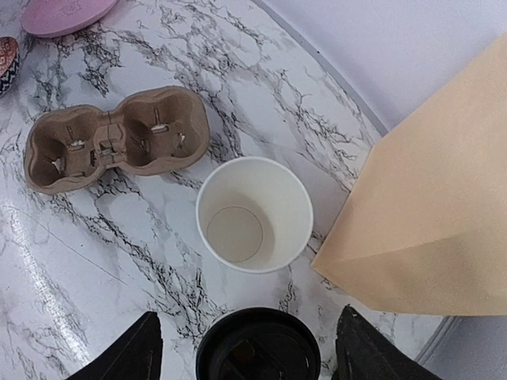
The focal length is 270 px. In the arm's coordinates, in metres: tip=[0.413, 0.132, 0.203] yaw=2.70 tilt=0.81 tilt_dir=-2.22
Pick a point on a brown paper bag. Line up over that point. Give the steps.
Brown paper bag: pixel (416, 241)
Going straight down, the gripper lands at: (210, 297)
Gap right in the picture ≈ 0.111 m
Gap up in the picture ≈ 0.034 m
Picture right, in the arm's axes = (cos(yaw), sin(yaw)) = (cos(2.70), sin(2.70)) = (-0.904, 0.427)
Picture up, in the arm's axes = (-sin(yaw), cos(yaw)) = (-0.427, -0.904)
Move = gap right × picture right + gap up × picture up = 0.111 × (-0.904, 0.427) + 0.034 × (-0.427, -0.904) = (-0.115, 0.017) m
Goal = tip + move = (0.413, 0.132) + (-0.115, 0.017) = (0.298, 0.149) m
Length of the move = √((-0.115)² + 0.017²) = 0.116 m
Lined up to begin with (within 0.02 m)? 0.116 ≥ 0.02, so no
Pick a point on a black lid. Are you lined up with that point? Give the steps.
Black lid: pixel (256, 343)
Going straight down, the gripper lands at: (210, 297)
Gap right in the picture ≈ 0.019 m
Gap up in the picture ≈ -0.024 m
Picture right, in the arm's axes = (cos(yaw), sin(yaw)) = (cos(2.70), sin(2.70)) = (-0.904, 0.427)
Picture up, in the arm's axes = (-sin(yaw), cos(yaw)) = (-0.427, -0.904)
Move = gap right × picture right + gap up × picture up = 0.019 × (-0.904, 0.427) + (-0.024) × (-0.427, -0.904) = (-0.007, 0.030) m
Goal = tip + move = (0.413, 0.132) + (-0.007, 0.030) = (0.406, 0.162) m
Length of the move = √((-0.007)² + 0.030²) = 0.031 m
Lined up (within 0.02 m)? 0.031 ≥ 0.02, so no
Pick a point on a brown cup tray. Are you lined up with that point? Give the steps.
Brown cup tray: pixel (155, 134)
Going straight down, the gripper lands at: (210, 297)
Gap right in the picture ≈ -0.071 m
Gap up in the picture ≈ 0.186 m
Picture right, in the arm's axes = (cos(yaw), sin(yaw)) = (cos(2.70), sin(2.70)) = (-0.904, 0.427)
Picture up, in the arm's axes = (-sin(yaw), cos(yaw)) = (-0.427, -0.904)
Move = gap right × picture right + gap up × picture up = -0.071 × (-0.904, 0.427) + 0.186 × (-0.427, -0.904) = (-0.015, -0.198) m
Goal = tip + move = (0.413, 0.132) + (-0.015, -0.198) = (0.398, -0.066) m
Length of the move = √((-0.015)² + (-0.198)²) = 0.199 m
Lined up (within 0.02 m)? 0.199 ≥ 0.02, so no
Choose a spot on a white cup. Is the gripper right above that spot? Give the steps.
White cup: pixel (254, 211)
Going straight down, the gripper lands at: (210, 297)
Gap right in the picture ≈ 0.047 m
Gap up in the picture ≈ 0.094 m
Picture right, in the arm's axes = (cos(yaw), sin(yaw)) = (cos(2.70), sin(2.70)) = (-0.904, 0.427)
Picture up, in the arm's axes = (-sin(yaw), cos(yaw)) = (-0.427, -0.904)
Move = gap right × picture right + gap up × picture up = 0.047 × (-0.904, 0.427) + 0.094 × (-0.427, -0.904) = (-0.083, -0.065) m
Goal = tip + move = (0.413, 0.132) + (-0.083, -0.065) = (0.330, 0.067) m
Length of the move = √((-0.083)² + (-0.065)²) = 0.105 m
Lined up (within 0.02 m)? 0.105 ≥ 0.02, so no
